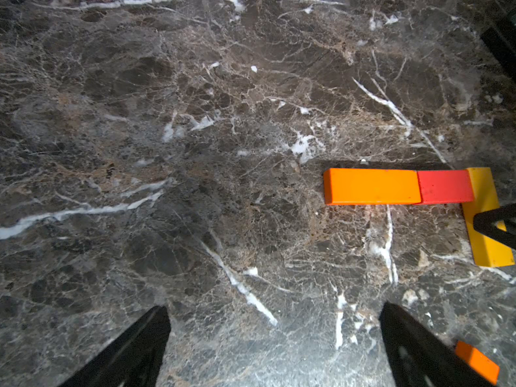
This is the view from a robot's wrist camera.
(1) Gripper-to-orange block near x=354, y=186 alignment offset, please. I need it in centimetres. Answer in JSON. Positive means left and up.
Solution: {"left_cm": -7.2, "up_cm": 0.4}
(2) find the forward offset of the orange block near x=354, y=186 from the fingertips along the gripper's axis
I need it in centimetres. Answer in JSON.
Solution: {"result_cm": 10.9}
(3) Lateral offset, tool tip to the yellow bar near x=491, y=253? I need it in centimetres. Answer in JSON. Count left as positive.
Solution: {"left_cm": -20.5}
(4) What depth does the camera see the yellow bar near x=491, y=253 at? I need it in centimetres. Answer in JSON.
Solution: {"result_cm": 20.4}
